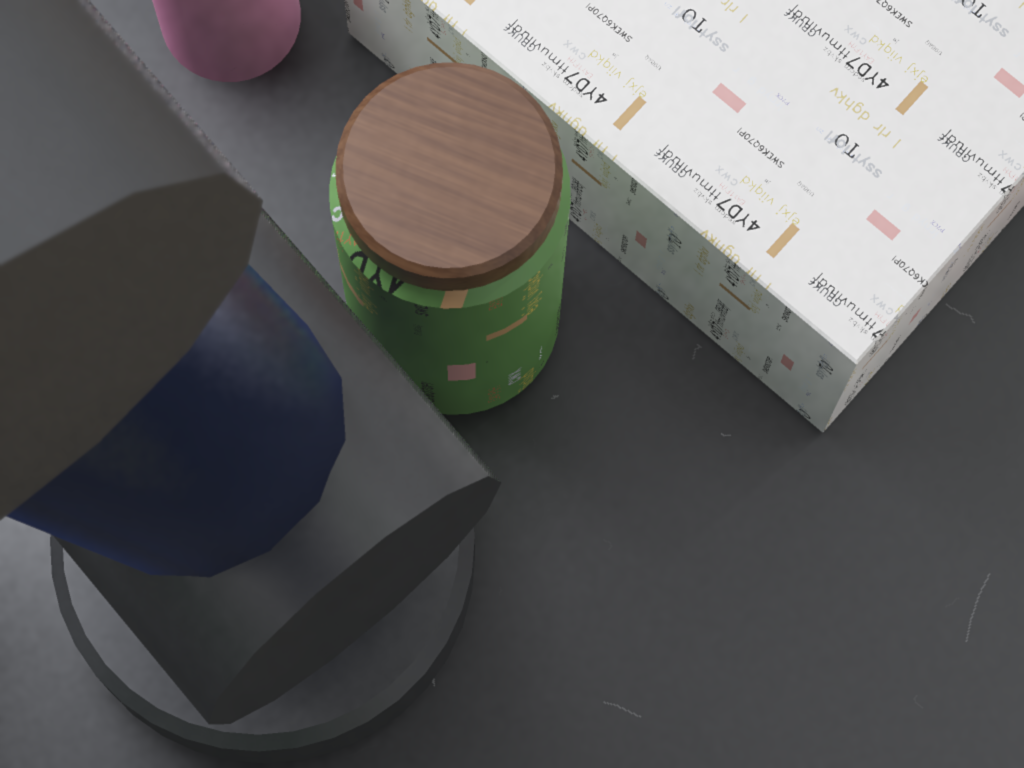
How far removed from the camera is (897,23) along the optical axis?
0.760 metres

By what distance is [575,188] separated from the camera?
796mm

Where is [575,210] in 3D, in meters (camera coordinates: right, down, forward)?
(0.018, -0.050, 0.814)

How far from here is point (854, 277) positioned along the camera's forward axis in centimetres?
74.1

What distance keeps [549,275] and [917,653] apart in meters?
0.167

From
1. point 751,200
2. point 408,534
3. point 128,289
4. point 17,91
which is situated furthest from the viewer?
point 751,200

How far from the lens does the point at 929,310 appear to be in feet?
2.673

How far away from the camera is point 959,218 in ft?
2.447

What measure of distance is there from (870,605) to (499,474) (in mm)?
113

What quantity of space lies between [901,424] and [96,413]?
0.452 m

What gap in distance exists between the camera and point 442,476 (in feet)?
2.083

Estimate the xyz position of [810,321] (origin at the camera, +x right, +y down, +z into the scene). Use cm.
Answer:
(7.9, -1.6, 73.8)

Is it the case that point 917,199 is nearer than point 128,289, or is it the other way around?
point 128,289

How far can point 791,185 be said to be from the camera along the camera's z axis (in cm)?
74.8

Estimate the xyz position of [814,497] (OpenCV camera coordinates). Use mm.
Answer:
(87, 33, 807)

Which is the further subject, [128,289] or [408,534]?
[408,534]

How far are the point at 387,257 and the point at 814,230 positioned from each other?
127 millimetres

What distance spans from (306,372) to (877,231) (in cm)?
21.5

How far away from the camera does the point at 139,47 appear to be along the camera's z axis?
840 mm

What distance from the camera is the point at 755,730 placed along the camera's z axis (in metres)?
0.790

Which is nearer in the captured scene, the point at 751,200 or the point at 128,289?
the point at 128,289

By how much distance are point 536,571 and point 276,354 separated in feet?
0.864

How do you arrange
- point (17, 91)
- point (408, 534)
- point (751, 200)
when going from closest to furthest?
point (17, 91) → point (408, 534) → point (751, 200)
